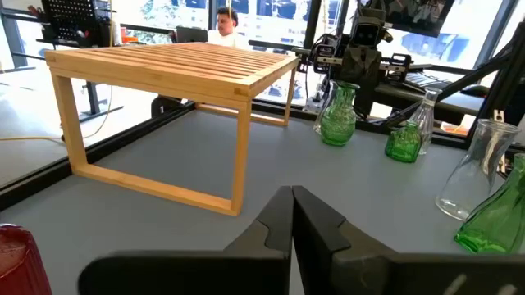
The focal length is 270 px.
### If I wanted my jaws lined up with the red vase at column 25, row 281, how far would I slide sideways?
About 135 mm left.

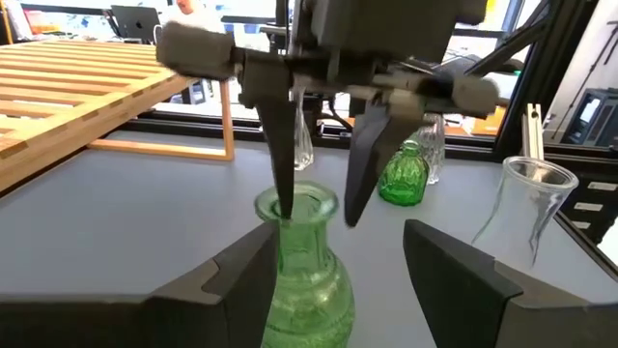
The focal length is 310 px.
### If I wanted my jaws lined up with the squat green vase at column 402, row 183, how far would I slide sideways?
About 108 mm right.

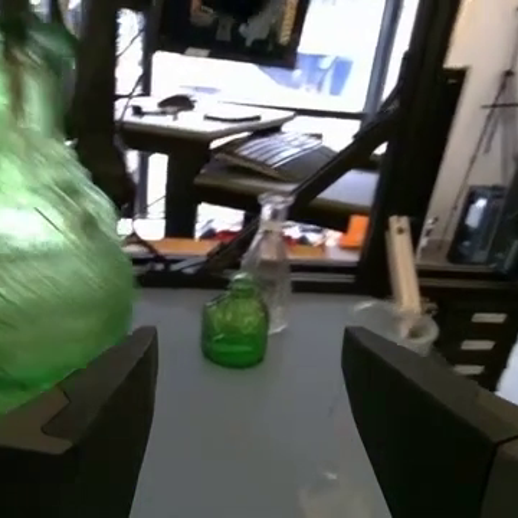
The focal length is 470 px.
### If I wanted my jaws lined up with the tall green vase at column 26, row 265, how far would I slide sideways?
About 68 mm left.

